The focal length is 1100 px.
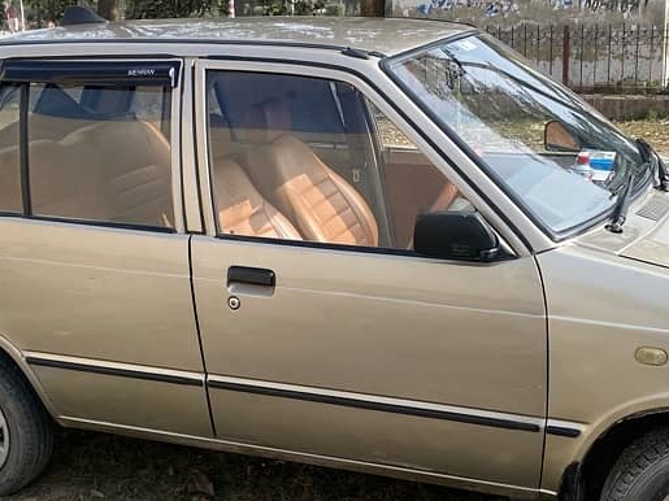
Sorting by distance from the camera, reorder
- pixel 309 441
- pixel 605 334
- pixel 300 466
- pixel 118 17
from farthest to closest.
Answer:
pixel 118 17 → pixel 300 466 → pixel 309 441 → pixel 605 334

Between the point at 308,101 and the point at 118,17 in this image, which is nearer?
the point at 308,101

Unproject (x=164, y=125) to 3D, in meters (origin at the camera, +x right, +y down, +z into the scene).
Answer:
(-0.61, -0.45, 3.98)

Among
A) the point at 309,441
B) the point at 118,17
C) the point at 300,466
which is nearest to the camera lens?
the point at 309,441

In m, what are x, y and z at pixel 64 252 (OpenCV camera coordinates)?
(-0.99, 0.01, 4.01)

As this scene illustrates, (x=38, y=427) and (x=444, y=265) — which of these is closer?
(x=444, y=265)

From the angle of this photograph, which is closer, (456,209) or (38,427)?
(456,209)

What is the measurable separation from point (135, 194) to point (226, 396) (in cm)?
82

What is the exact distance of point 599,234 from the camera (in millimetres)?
3519

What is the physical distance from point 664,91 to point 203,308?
13.4m

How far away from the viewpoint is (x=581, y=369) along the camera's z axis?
332 cm

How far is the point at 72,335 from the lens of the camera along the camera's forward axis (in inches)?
161

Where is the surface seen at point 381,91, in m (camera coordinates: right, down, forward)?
(0.15, -0.53, 3.65)

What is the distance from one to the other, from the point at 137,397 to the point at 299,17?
67.5 inches

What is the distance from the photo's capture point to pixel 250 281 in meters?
3.71

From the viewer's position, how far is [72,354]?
13.5 feet

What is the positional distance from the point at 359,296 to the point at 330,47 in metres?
0.89

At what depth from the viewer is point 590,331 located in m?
3.29

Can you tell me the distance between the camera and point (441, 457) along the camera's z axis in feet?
12.0

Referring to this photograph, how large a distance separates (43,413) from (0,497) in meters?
0.42

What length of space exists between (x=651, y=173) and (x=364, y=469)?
157 cm

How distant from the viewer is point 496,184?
11.4ft

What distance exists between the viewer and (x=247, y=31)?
163 inches
